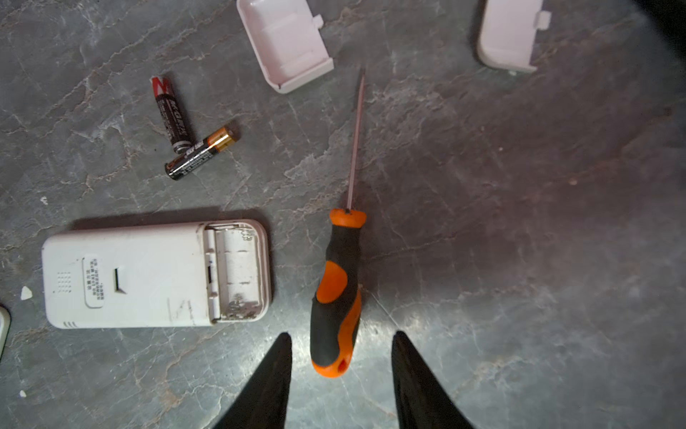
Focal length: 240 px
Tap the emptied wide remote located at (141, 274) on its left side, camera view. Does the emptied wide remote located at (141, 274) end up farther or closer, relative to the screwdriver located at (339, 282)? closer
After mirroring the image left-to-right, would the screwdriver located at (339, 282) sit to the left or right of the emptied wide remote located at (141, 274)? left
